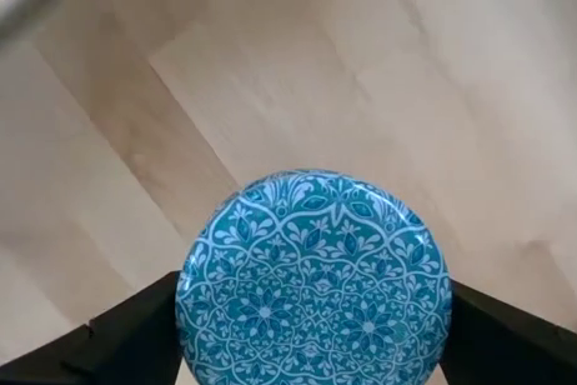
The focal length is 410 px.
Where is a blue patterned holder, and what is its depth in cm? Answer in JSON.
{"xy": [315, 295], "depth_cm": 8.6}
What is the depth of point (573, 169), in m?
0.256
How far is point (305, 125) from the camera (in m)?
0.244
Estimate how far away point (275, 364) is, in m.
0.088
